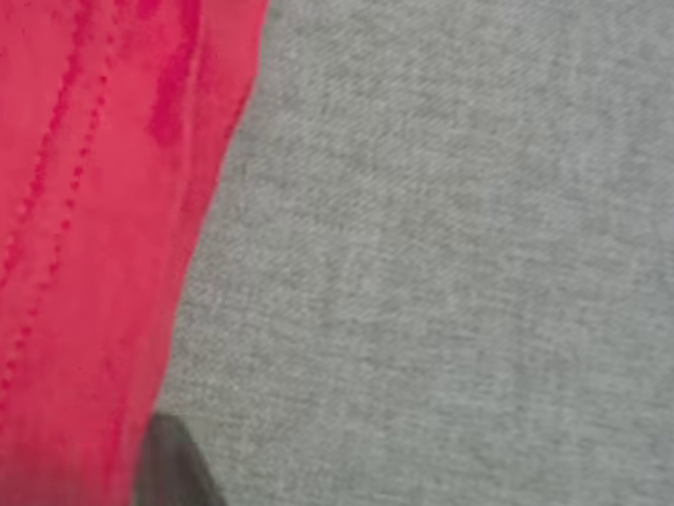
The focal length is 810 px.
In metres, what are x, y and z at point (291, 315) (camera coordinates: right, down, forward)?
(-0.006, 0.009, 0.116)

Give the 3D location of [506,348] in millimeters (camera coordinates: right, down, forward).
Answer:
(23, 14, 129)

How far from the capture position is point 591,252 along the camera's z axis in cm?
13.9

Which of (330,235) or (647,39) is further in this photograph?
(647,39)

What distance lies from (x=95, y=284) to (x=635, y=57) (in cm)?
9.7

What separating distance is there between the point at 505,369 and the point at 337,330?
26 mm

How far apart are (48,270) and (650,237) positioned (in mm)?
93

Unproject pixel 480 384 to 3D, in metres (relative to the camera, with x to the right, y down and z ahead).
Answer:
(0.020, 0.019, 0.126)

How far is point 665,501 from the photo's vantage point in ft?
0.443

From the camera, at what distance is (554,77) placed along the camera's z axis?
5.68 inches

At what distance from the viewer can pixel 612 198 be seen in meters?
0.143

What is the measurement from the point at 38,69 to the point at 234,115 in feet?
0.091

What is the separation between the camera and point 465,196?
0.133 metres

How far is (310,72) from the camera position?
12.7 centimetres

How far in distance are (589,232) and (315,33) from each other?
0.167 feet

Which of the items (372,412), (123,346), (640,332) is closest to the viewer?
(123,346)

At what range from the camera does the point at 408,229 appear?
5.01 inches

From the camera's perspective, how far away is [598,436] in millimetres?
133

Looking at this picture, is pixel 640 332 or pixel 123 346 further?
pixel 640 332

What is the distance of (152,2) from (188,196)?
28 mm

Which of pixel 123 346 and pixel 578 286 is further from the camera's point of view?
pixel 578 286

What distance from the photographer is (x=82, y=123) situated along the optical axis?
107 millimetres

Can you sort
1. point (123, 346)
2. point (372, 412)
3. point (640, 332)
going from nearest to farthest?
point (123, 346), point (372, 412), point (640, 332)
